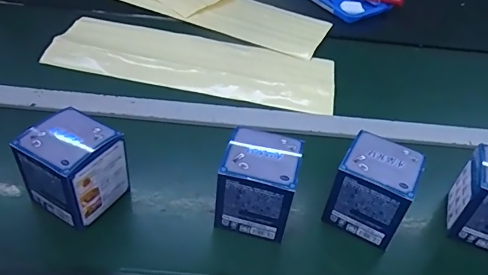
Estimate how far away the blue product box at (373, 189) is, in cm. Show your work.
Endpoints: (395, 143), (352, 234)
Physical span ≈ 11.9 cm
Span in pixels = sqrt((395 - 352)^2 + (234 - 143)^2) = 101 px
Focal length ≈ 410 px
Depth = focal length * physical span / span in pixels = 410 * 11.9 / 101 = 48.3 cm
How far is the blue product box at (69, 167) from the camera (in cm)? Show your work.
Endpoints: (37, 123), (109, 207)
Physical span ≈ 12.5 cm
Span in pixels = sqrt((109 - 37)^2 + (207 - 123)^2) = 111 px
Depth = focal length * physical span / span in pixels = 410 * 12.5 / 111 = 46.2 cm
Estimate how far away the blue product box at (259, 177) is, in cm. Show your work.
Endpoints: (268, 132), (244, 233)
Physical span ≈ 11.9 cm
Span in pixels = sqrt((268 - 244)^2 + (233 - 132)^2) = 104 px
Depth = focal length * physical span / span in pixels = 410 * 11.9 / 104 = 46.9 cm
